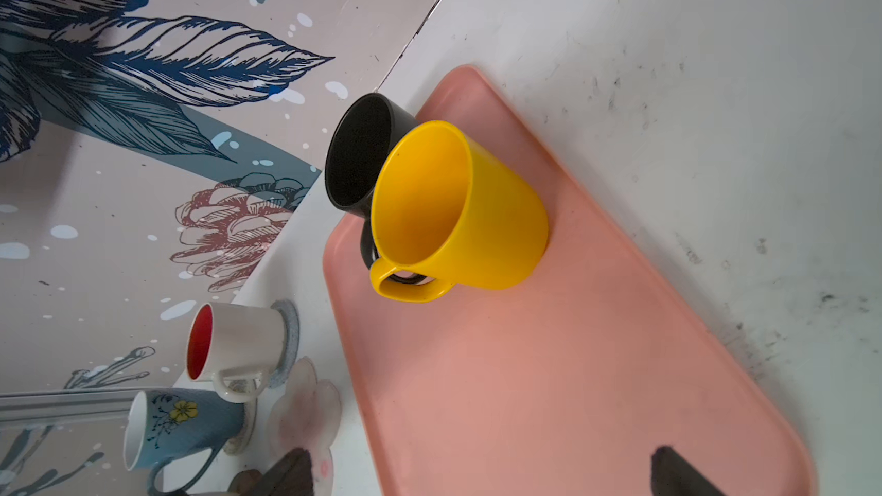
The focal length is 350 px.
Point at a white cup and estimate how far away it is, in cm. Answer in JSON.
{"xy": [234, 334], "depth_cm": 39.4}
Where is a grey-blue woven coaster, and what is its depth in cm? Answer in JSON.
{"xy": [283, 304], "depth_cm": 46.8}
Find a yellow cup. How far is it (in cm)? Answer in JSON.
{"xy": [492, 218], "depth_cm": 18.9}
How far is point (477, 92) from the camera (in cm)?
32.1
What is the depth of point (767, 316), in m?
0.173
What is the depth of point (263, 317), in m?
0.430
